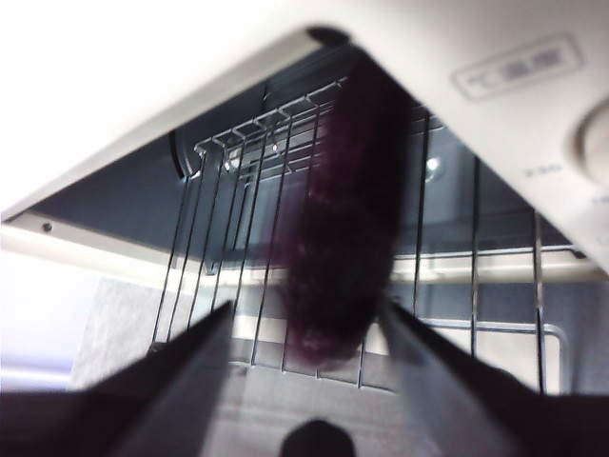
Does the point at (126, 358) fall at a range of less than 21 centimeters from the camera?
No.

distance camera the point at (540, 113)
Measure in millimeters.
About 62 millimeters from the camera.

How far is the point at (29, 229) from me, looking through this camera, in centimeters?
Roughly 25.2 centimeters.

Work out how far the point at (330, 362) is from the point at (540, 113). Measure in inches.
Just about 3.4 inches.

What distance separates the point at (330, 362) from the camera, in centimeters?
12.2 centimeters, roughly.

